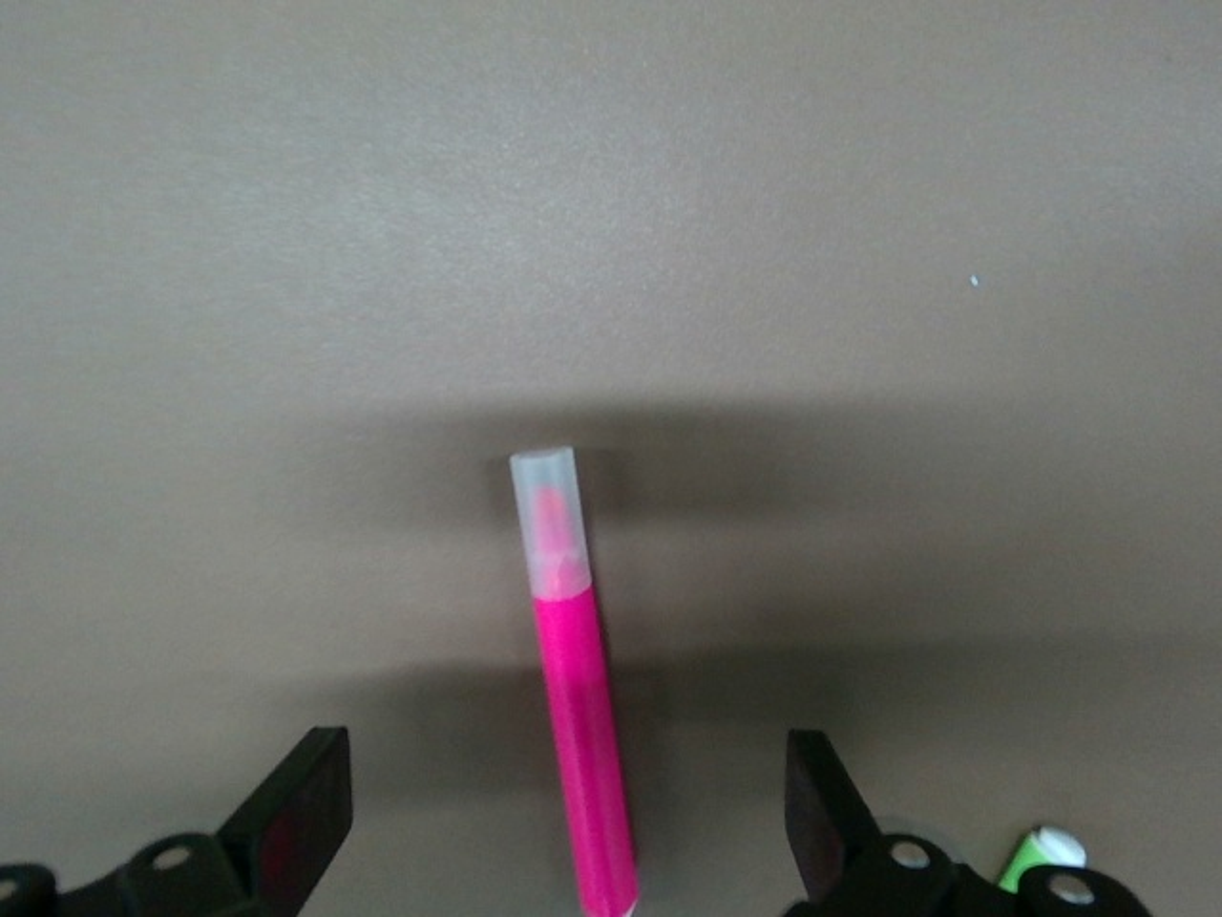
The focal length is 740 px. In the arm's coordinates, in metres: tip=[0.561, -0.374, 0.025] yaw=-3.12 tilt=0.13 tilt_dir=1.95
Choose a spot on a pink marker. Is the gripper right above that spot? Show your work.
Pink marker: pixel (573, 671)
Where the gripper would land: (572, 686)
Gap right in the image ~ 0.000 m
Gap up in the image ~ 0.005 m
Image right, in the arm's axes = (cos(yaw), sin(yaw)) = (cos(-3.12), sin(-3.12)) = (-1.000, -0.022)
Image up, in the arm's axes = (-sin(yaw), cos(yaw)) = (0.022, -1.000)
Move = gap right * image right + gap up * image up = 0.000 * (-1.000, -0.022) + 0.005 * (0.022, -1.000) = (0.000, -0.005) m
New position = tip + move = (0.561, -0.374) + (0.000, -0.005) = (0.561, -0.379) m
Distance to move = sqrt(0.000**2 + (-0.005)**2) = 0.005 m
Lined up (within 0.02 m)? 0.005 < 0.02, so yes
